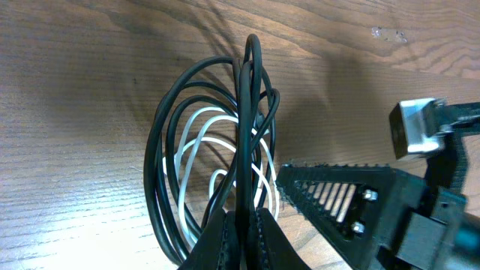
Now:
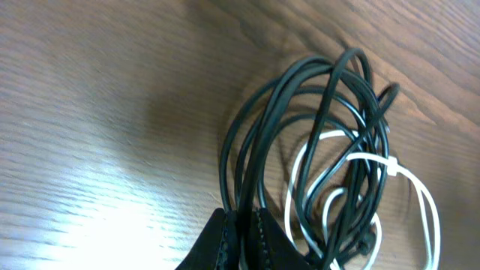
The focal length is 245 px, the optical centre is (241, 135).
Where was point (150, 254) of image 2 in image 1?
[95, 232]
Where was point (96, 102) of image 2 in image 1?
out of view
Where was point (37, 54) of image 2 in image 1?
out of view
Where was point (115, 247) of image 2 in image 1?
[60, 235]
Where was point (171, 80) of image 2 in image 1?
[60, 82]
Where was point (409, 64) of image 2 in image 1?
[281, 12]
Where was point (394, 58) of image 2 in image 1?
[266, 10]
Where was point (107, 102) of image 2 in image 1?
[2, 116]
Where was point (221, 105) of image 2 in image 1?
[116, 91]
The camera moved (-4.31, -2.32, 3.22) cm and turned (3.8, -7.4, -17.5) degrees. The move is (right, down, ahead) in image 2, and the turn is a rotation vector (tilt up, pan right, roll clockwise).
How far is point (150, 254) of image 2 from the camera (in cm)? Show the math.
Match in image 1: (95, 232)
Lens distortion: small
Corrected for the turn = (95, 232) rotated by (-3.8, 7.4, 17.5) degrees = (109, 201)
Parallax in y = 201 − 254 = -53 px
Pixels from centre = 201 − 135 = 66 px
Depth = (focal length × move down − pixels from centre × move ahead) ÷ parallax = (245 × (-2.32) − 66 × 3.22) ÷ (-53) = (-568.4 − 212.52) ÷ (-53) = -780.92 ÷ (-53) = 14.7 cm
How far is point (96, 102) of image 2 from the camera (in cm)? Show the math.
Match in image 1: out of view, so can't triangulate
Depth by eye ≈ 13.2 cm
